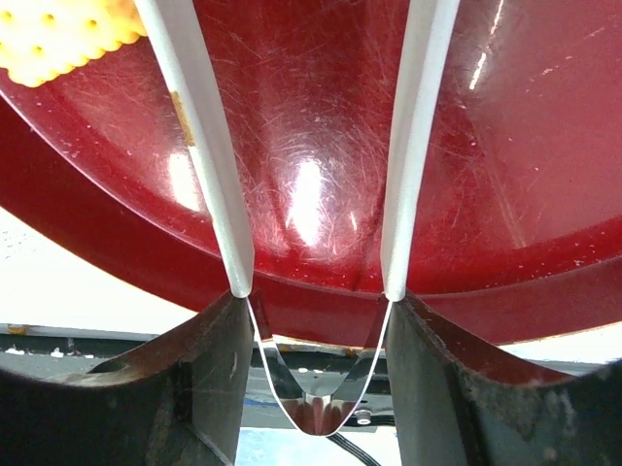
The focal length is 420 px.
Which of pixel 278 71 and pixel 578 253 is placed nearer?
pixel 278 71

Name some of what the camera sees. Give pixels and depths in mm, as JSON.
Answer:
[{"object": "dark red tray", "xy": [536, 146], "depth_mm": 135}]

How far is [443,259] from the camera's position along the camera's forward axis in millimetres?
181

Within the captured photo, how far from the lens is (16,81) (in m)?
0.112

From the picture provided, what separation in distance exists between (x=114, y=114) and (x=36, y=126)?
2.6 cm

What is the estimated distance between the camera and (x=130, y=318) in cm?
23.3

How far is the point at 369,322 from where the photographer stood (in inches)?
7.66

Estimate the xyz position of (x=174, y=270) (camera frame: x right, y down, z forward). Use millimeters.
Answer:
(-55, 15, 172)

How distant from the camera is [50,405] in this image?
0.043 m

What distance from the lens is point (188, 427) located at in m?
0.074

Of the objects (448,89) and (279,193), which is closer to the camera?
(448,89)

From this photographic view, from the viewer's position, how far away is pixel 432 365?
8.0 centimetres

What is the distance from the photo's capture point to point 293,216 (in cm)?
16.4

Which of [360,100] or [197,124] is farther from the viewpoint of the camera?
[360,100]

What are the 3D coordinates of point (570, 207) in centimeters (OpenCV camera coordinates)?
(9.8, -1.0, 15.5)

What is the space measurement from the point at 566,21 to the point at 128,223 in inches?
6.04

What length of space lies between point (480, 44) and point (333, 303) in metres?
0.121

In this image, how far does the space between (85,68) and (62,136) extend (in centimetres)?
2.8
